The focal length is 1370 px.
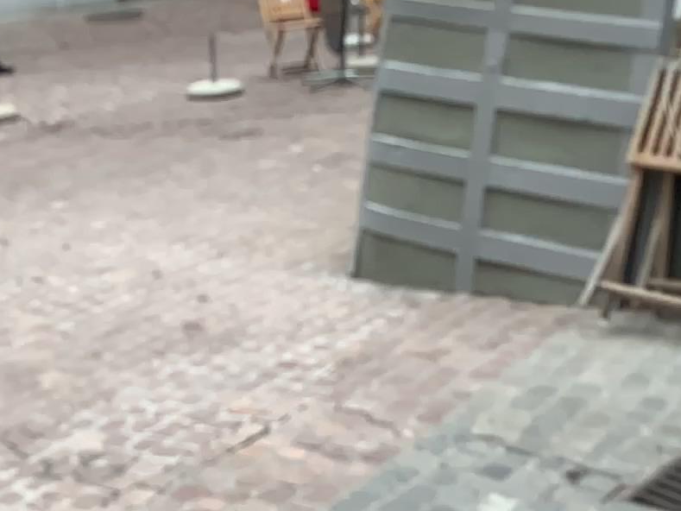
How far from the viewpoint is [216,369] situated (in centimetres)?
454

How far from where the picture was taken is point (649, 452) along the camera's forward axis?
369 cm

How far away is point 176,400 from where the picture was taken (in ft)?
14.0

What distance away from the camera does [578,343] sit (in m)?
4.54

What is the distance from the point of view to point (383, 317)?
4962 mm

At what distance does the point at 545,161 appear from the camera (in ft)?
16.3
